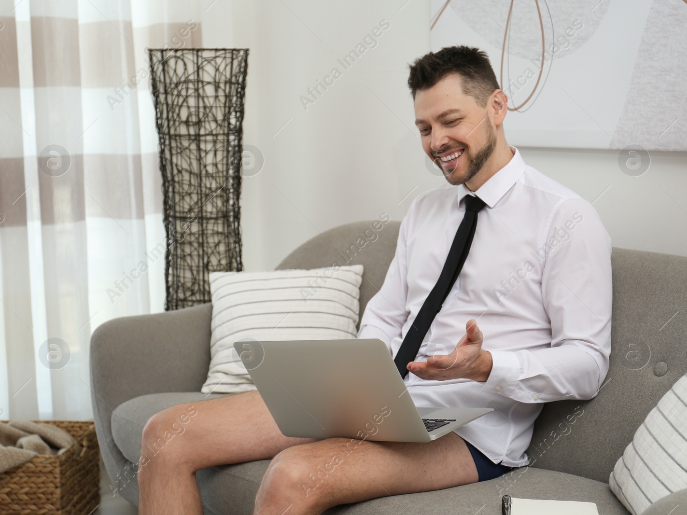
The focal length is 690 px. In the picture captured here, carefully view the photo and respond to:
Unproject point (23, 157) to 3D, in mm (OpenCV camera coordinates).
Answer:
(-1226, -383, 2654)

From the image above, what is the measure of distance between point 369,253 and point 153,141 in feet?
4.15

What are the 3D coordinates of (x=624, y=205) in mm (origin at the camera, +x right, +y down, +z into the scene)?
(704, -129, 1731)

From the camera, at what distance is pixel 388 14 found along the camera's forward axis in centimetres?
242

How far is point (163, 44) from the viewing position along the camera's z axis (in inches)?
114

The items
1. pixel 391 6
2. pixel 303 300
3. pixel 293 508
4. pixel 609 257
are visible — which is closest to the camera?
pixel 293 508

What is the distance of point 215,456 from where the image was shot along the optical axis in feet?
4.93

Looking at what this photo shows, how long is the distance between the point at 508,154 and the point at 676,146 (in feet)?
1.24

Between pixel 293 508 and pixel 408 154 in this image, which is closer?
pixel 293 508

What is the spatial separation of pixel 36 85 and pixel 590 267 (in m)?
2.21

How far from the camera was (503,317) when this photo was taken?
1503 mm

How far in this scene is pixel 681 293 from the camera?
1.41 meters

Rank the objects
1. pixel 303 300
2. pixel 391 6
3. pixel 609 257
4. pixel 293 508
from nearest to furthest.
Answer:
pixel 293 508 → pixel 609 257 → pixel 303 300 → pixel 391 6

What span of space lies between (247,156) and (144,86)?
0.58 meters

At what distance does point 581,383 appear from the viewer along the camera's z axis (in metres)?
1.40

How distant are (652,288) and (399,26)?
1.35 metres

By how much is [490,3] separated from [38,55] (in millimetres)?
1732

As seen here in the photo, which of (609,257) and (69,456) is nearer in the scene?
(609,257)

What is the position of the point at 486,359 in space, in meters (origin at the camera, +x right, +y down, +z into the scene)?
(0.27, 0.19, 1.31)

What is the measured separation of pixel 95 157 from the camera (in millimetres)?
2791

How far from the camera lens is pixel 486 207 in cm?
160

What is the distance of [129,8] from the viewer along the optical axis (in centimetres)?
281

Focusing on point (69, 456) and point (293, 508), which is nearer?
point (293, 508)
